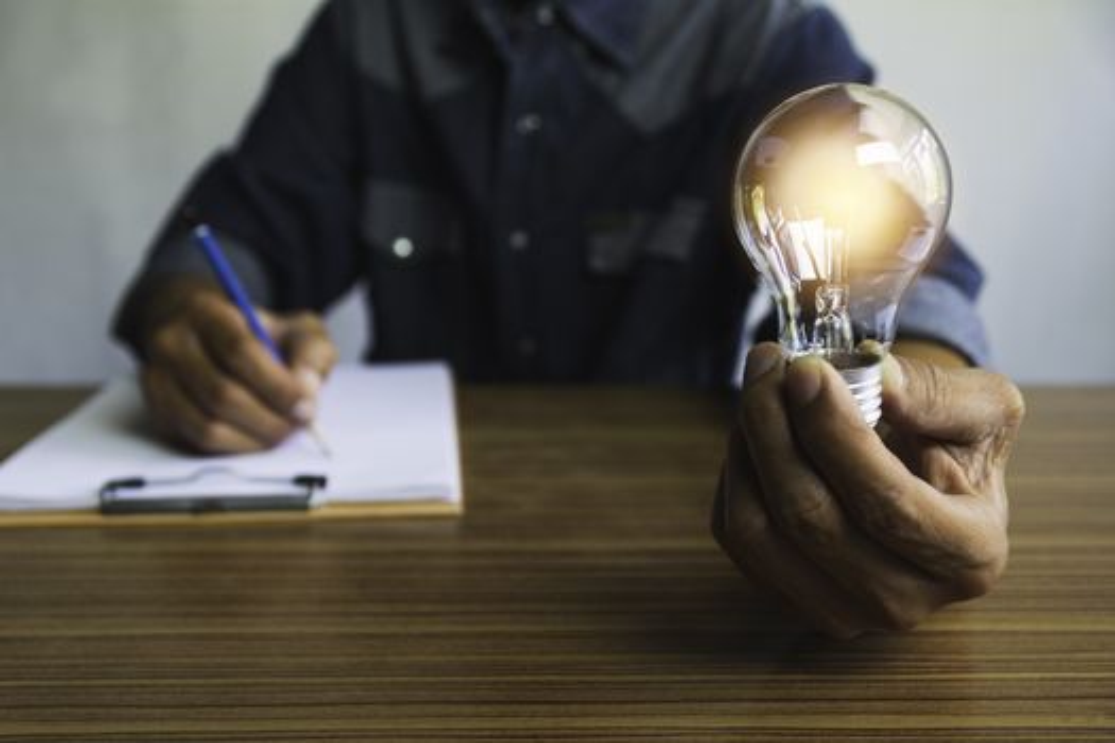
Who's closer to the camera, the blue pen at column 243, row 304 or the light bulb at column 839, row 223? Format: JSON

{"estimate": "light bulb"}

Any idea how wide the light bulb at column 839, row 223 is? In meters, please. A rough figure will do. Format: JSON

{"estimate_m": 0.07}

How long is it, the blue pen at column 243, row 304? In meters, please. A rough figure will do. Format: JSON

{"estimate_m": 0.12}

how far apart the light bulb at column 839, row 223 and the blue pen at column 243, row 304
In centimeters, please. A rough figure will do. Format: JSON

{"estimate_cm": 34}

